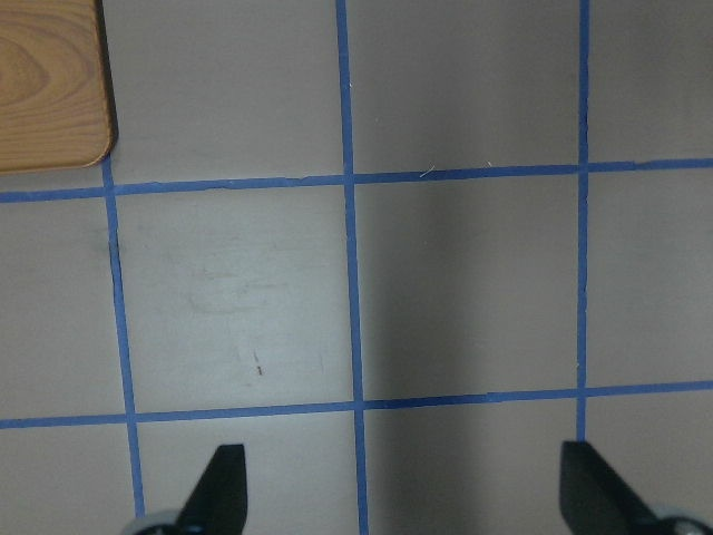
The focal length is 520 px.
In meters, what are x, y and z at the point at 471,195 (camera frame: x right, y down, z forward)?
(0.113, -0.073, 0.529)

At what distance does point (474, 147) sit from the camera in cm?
52.4

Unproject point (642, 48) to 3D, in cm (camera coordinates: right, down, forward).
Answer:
(28.3, -22.0, 51.7)

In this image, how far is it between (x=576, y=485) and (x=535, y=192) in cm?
43.5

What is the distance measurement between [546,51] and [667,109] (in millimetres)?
140

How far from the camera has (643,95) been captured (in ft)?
1.715

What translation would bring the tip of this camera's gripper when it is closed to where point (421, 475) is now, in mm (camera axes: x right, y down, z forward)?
(54, 169, 402)

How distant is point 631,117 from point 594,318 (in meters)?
0.210

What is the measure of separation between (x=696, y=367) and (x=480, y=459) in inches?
10.05

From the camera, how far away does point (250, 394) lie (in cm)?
54.7

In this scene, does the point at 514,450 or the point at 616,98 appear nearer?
the point at 616,98

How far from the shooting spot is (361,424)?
55.4 centimetres

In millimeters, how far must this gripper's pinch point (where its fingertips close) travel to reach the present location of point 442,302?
388

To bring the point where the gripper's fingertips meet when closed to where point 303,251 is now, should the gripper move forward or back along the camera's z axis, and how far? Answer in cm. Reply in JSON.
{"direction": "forward", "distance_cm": 37.1}

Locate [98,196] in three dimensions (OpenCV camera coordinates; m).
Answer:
(-0.264, -0.070, 0.518)

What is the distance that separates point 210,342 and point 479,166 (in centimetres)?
33.3

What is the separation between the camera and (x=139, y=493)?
556 mm

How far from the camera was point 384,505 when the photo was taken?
0.565 metres

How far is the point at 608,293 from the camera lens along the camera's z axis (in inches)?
21.46

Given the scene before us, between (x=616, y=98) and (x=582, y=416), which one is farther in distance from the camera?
(x=582, y=416)

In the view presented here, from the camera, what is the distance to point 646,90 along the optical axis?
20.56 inches

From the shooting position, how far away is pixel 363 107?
516 mm

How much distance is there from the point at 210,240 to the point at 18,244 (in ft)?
0.635

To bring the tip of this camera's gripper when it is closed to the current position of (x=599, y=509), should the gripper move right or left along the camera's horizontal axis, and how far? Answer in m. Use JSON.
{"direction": "right", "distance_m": 0.045}
